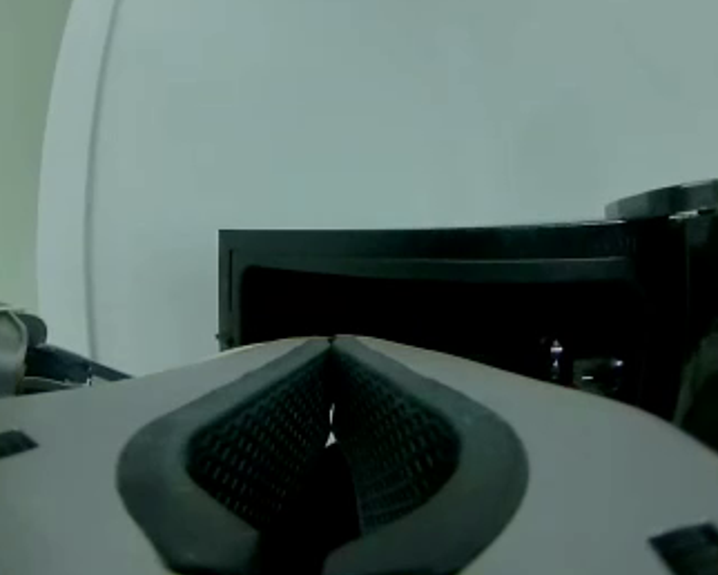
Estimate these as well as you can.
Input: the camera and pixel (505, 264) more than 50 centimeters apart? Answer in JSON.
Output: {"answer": false}
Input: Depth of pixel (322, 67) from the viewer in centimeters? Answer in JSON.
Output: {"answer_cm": 74}
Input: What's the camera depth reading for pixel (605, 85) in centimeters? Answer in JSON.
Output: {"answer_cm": 59}
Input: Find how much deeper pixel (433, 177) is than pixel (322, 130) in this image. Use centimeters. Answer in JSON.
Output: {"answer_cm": 21}
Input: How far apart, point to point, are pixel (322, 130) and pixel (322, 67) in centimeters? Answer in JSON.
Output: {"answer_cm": 17}
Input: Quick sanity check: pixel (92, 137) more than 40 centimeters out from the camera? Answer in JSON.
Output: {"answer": true}
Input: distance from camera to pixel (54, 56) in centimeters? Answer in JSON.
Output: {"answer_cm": 53}
